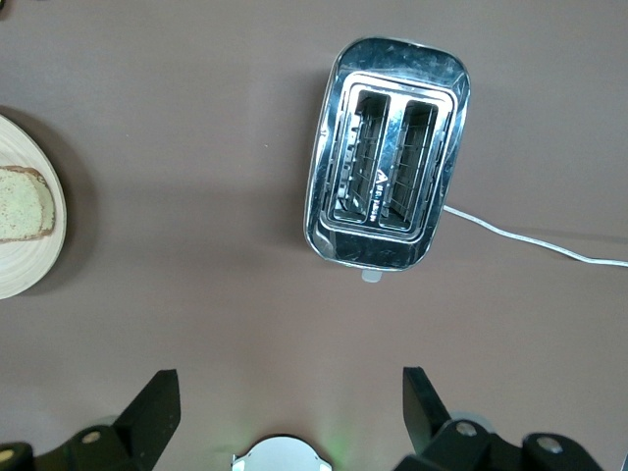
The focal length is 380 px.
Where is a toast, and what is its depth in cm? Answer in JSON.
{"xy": [23, 203], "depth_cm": 55.3}
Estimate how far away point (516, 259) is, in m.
0.635
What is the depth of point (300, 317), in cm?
65.4
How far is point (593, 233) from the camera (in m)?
0.627
